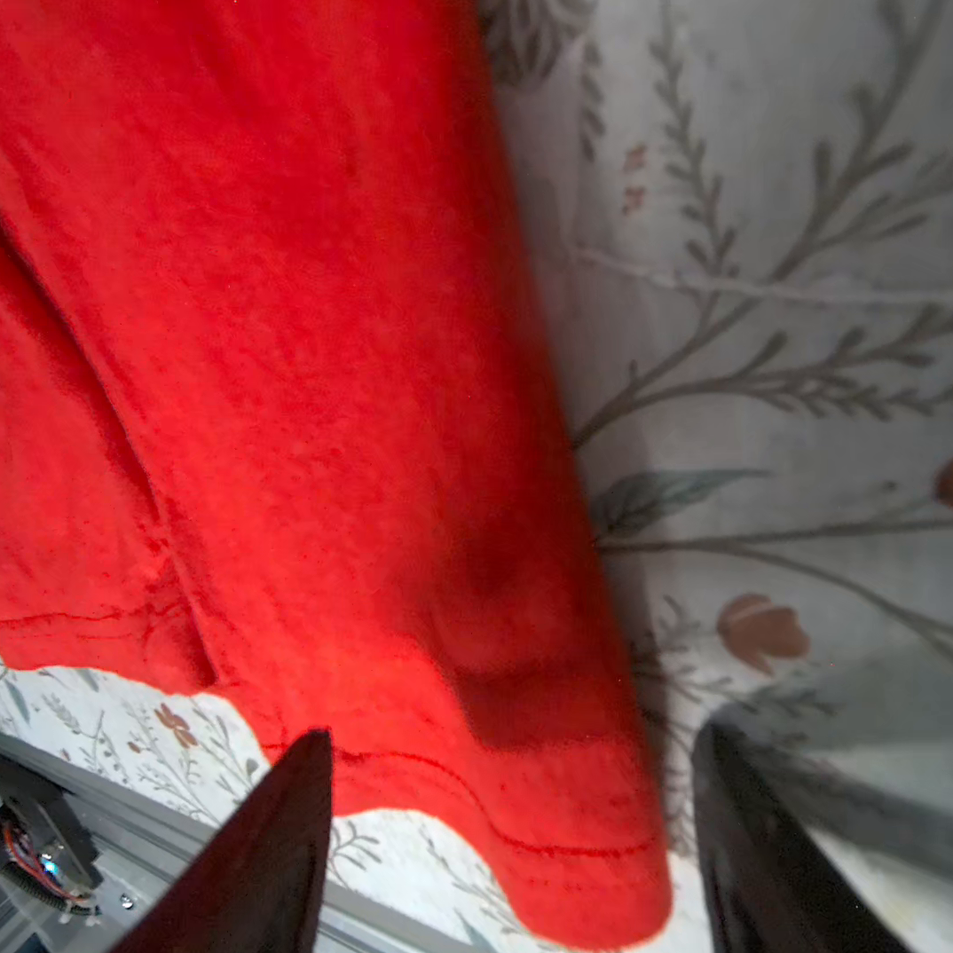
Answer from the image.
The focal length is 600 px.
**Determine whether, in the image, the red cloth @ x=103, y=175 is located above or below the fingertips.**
In the image, the red cloth @ x=103, y=175 is above the fingertips.

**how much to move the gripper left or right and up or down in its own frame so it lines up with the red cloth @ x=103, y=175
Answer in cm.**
Shift 6.2 cm left and 7.8 cm up.

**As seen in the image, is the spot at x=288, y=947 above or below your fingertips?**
The spot at x=288, y=947 appears below the fingertips in the image.

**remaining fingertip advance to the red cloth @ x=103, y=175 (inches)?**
1.5 in from the fingertips.

